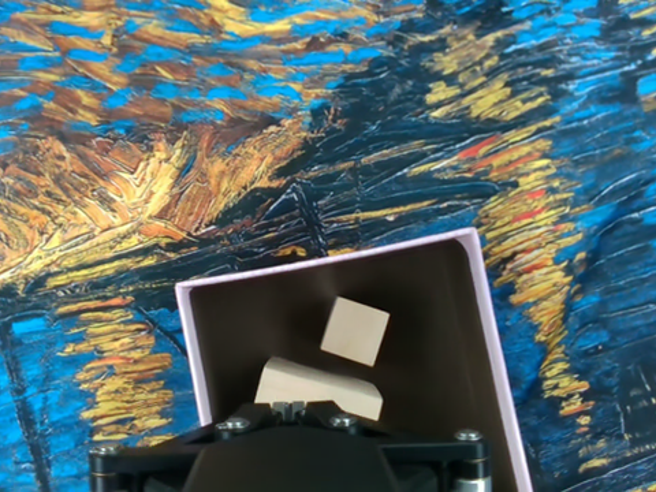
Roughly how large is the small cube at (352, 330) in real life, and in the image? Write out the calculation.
Real size ≈ 2.9 cm
Opposite edges: (329, 322), (381, 340)
Size in pixels = √((381 - 329)² + (340 - 322)²) = 55 px
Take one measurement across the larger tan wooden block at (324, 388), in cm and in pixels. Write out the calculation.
Real size ≈ 6.1 cm
Opposite edges: (259, 379), (380, 396)
Size in pixels = √((380 - 259)² + (396 - 379)²) = 122 px
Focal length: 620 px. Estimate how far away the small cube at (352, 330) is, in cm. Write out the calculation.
Depth = focal length · real size / size in pixels = 620 · 2.9 / 55 = 32.7 cm
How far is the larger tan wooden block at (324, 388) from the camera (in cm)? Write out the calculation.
Depth = focal length · real size / size in pixels = 620 · 6.1 / 122 = 31.0 cm
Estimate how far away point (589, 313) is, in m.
0.360
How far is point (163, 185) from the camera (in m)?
0.370
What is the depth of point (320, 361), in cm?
35.7
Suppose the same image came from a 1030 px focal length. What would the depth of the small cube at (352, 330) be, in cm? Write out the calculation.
Depth = focal length · real size / size in pixels = 1030 · 2.9 / 55 = 54.3 cm
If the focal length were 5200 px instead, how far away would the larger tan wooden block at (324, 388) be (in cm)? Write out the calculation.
Depth = focal length · real size / size in pixels = 5200 · 6.1 / 122 = 260.0 cm
